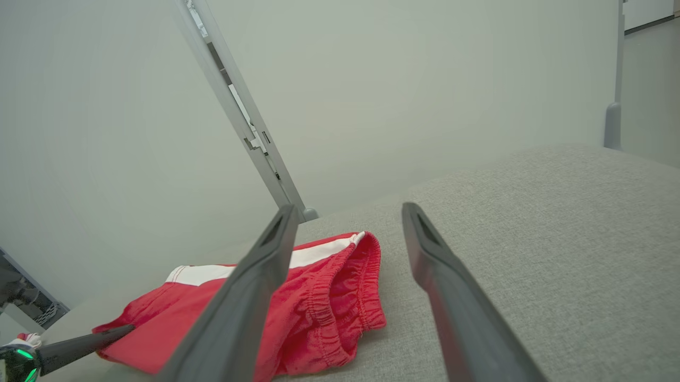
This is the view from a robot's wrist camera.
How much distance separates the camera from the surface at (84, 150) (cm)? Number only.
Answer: 71.6
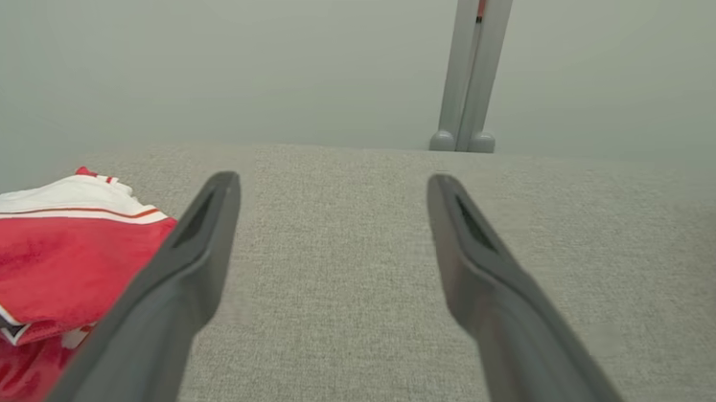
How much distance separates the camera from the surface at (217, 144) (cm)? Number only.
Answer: 44.8
